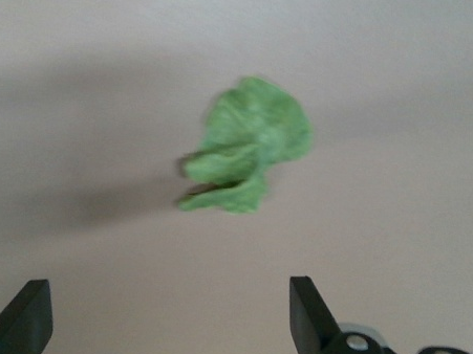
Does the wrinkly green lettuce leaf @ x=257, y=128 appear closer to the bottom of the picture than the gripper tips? no
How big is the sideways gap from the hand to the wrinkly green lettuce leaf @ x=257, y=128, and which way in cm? right: 5.8 cm
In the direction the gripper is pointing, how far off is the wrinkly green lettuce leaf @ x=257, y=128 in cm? approx. 16.2 cm
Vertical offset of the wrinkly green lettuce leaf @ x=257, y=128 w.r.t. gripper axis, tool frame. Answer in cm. up: 4.7 cm
